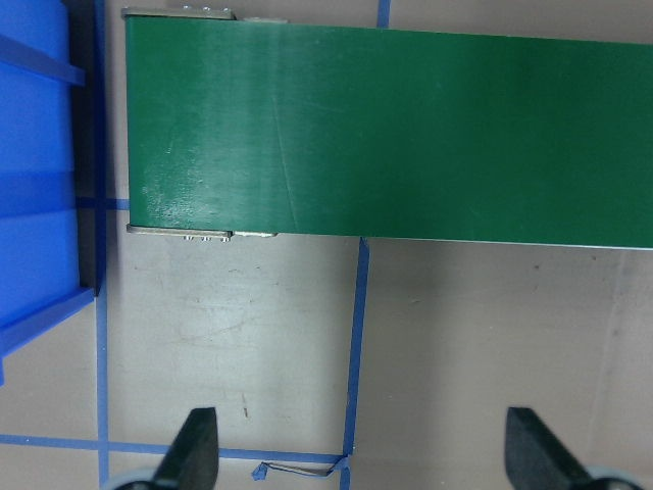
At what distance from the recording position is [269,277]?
43.8cm

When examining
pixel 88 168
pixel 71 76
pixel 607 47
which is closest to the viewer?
pixel 607 47

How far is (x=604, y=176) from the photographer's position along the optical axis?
35.7cm

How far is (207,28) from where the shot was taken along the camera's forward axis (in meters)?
0.335

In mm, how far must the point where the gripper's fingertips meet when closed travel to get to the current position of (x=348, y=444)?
335

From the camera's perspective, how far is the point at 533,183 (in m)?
0.358

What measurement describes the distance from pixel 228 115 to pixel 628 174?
0.303 m

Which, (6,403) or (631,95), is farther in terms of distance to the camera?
(6,403)

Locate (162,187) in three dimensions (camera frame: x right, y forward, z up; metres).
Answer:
(-0.124, 0.354, 0.045)

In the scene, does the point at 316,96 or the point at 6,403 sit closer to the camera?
the point at 316,96

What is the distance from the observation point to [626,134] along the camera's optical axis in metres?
0.353

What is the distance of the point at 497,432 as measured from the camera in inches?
18.34

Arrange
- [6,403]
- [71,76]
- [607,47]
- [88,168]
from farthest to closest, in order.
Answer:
[6,403] → [88,168] → [71,76] → [607,47]

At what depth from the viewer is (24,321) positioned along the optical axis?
1.106ft

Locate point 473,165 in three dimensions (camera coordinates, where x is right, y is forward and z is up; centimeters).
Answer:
(10.9, 35.5, 6.1)

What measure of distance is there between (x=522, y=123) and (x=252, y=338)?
29.6 centimetres

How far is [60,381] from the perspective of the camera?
17.81 inches

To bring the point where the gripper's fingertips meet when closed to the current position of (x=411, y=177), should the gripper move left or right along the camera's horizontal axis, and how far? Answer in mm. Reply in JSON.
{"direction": "right", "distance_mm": 50}

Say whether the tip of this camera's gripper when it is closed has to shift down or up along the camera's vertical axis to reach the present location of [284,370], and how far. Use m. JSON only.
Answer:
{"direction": "down", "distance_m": 0.060}

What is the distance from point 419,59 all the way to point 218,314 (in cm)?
28.0

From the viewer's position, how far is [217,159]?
0.351 metres

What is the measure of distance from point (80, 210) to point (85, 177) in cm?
3.1

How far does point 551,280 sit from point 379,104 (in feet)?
0.777

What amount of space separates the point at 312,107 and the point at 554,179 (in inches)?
7.46

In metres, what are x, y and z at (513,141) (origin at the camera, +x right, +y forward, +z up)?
(0.138, 0.353, 0.079)

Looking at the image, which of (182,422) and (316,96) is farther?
(182,422)

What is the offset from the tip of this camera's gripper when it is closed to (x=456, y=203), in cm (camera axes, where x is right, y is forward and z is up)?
(8.4, 19.9, 9.0)
